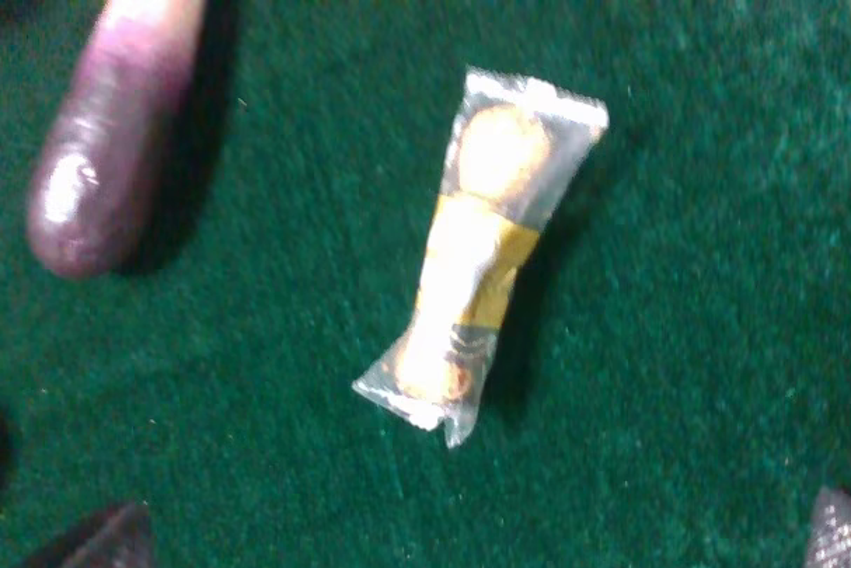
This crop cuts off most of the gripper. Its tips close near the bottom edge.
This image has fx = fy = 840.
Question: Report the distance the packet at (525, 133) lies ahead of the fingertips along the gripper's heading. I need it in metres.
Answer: That'd be 0.218 metres.

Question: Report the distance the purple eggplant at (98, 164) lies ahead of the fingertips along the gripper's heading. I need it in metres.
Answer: That'd be 0.243 metres.

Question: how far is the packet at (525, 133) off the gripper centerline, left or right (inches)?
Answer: Maybe 1.0 inches to the right.

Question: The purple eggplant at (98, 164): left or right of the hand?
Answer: That's left.

